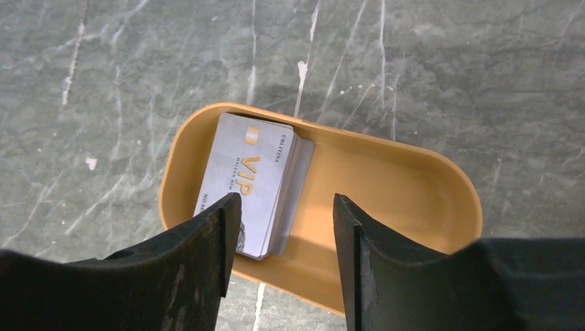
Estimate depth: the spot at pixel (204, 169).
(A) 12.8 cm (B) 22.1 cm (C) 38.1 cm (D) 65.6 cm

(B) 22.1 cm

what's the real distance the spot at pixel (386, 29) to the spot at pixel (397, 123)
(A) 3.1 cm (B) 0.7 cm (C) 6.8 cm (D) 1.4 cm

(C) 6.8 cm

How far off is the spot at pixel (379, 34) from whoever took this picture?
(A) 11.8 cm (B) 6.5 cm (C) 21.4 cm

(C) 21.4 cm

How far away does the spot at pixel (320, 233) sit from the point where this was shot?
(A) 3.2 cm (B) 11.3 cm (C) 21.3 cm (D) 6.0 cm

(C) 21.3 cm

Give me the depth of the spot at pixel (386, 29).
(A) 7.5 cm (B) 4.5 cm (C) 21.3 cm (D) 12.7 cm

(C) 21.3 cm

